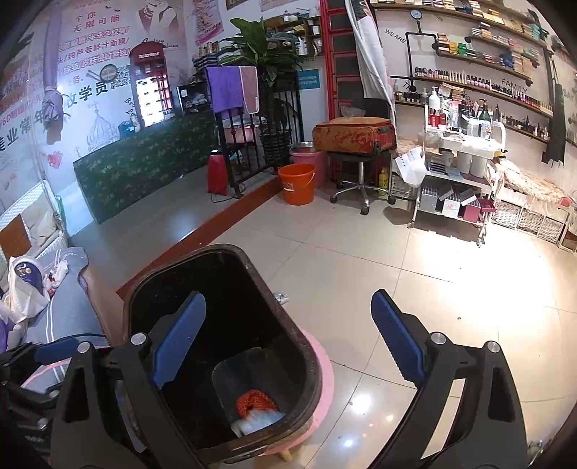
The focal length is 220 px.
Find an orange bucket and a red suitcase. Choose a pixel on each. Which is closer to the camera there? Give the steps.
Orange bucket: at (297, 184), depth ≈ 160.1 cm
Red suitcase: at (353, 135), depth ≈ 124.9 cm
Compare the depths: 124.9 < 160.1
Answer: red suitcase
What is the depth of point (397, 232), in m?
1.281
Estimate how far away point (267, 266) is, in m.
1.183
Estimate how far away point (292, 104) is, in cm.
197.7
